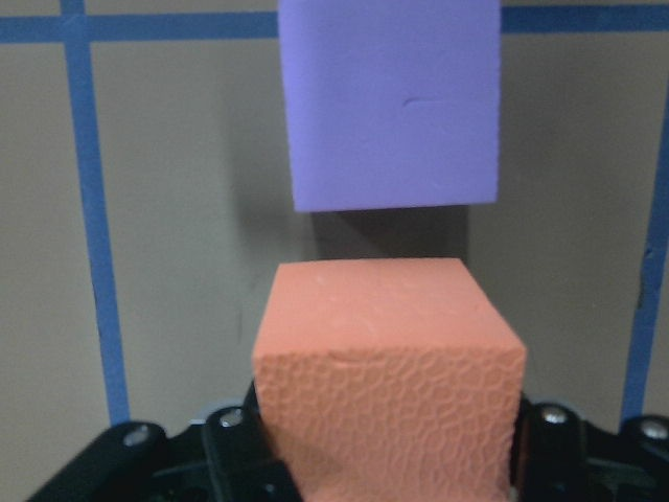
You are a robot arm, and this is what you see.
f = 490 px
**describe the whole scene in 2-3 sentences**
An orange block with a pebbly-textured side sits between two black gripper fingers at the bottom of the view. A smooth purple block is above it in the frame, partly cut off by the top edge. The surface underneath is greyish-beige and marked with lines of blue tape.

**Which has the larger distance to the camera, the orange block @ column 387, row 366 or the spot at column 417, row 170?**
the spot at column 417, row 170

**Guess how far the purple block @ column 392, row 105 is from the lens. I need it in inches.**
around 5.4 in

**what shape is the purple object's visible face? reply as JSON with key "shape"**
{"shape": "roughly square"}

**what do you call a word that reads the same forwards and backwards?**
a palindrome

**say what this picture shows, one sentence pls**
A close-up from a gripper camera of an orange textured block between the gripper's black fingers, with a purple block just beyond it on a taped surface.

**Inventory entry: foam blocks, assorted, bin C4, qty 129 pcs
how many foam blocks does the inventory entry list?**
129 pcs

